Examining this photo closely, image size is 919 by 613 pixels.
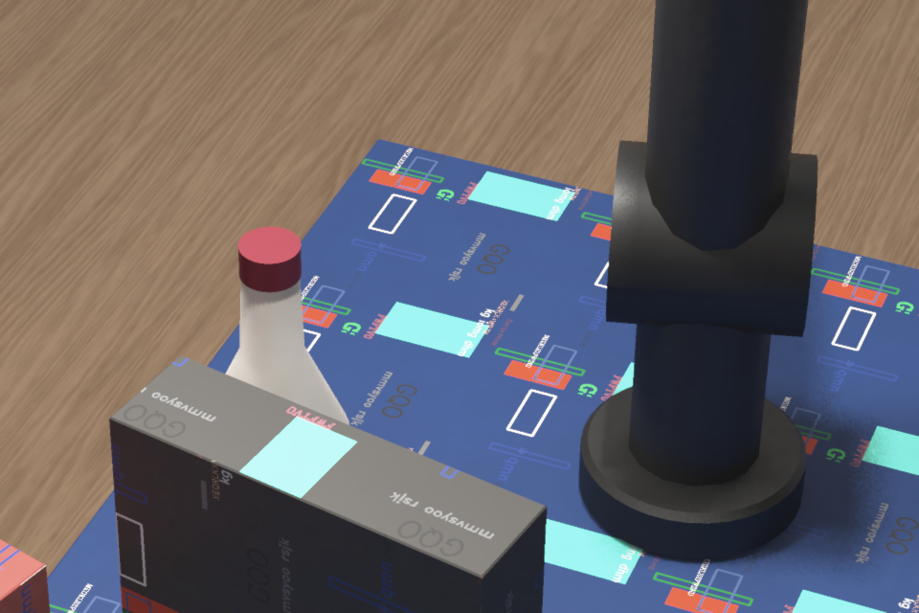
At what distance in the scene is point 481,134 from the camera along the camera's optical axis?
3.161 meters

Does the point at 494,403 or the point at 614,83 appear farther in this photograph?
the point at 614,83

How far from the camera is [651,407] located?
1.696 meters

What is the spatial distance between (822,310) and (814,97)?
1353 millimetres

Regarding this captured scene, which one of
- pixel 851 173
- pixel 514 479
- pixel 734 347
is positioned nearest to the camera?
pixel 734 347

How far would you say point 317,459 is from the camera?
1.343 meters

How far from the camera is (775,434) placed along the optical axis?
1752 millimetres

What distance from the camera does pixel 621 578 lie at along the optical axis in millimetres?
1703

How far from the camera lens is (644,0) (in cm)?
337.9

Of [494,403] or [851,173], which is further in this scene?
[851,173]

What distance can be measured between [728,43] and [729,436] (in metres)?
0.289

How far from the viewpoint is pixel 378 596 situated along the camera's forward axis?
52.26 inches

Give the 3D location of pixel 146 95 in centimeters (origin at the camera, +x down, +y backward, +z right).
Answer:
(-22.4, -320.9, -33.2)

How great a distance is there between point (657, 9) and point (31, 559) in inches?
16.39

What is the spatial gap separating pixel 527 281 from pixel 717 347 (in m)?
0.289

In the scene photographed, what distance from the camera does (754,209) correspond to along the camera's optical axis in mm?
1589

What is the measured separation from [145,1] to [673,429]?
1.778 meters

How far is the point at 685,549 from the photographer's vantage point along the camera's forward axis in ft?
5.600

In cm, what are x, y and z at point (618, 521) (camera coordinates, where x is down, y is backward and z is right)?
(12.2, -171.7, 9.1)

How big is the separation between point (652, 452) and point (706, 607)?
0.309 ft

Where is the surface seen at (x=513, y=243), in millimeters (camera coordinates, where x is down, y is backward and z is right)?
(-41, -1955, 35)

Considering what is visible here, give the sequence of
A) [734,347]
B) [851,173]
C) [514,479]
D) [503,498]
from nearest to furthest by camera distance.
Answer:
[503,498]
[734,347]
[514,479]
[851,173]
